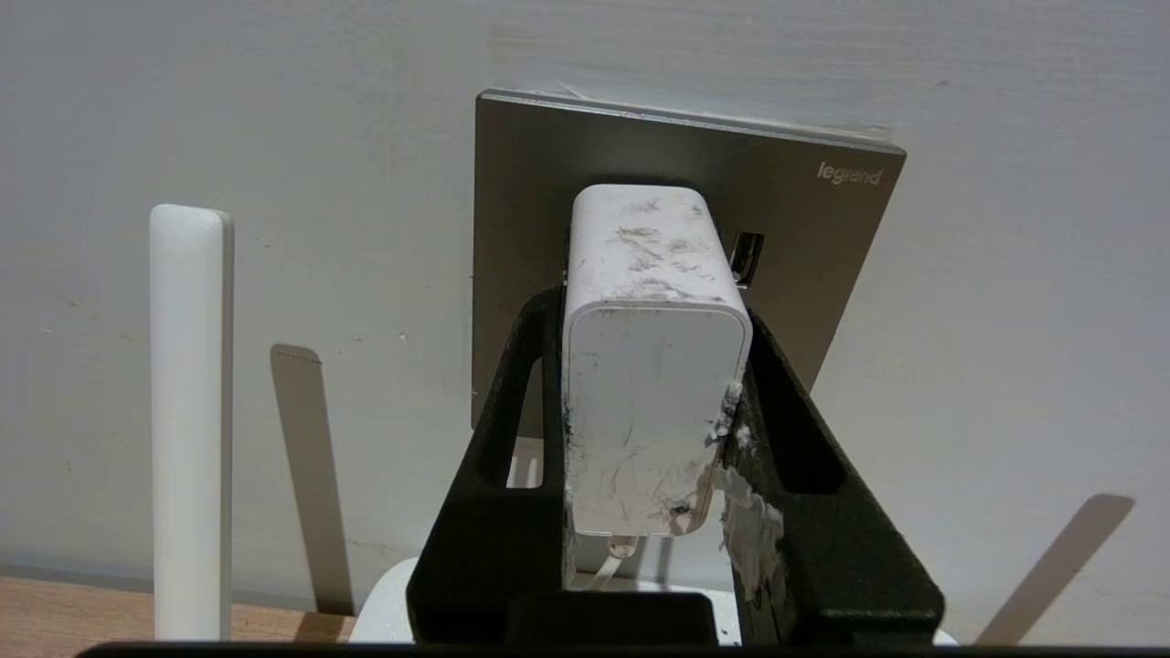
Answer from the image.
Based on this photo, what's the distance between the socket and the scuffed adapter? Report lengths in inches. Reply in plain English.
It comes to 2.4 in.
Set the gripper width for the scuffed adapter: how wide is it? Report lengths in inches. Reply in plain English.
1.2 in wide.
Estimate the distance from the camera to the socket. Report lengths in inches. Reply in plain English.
Depth: 5.4 in.
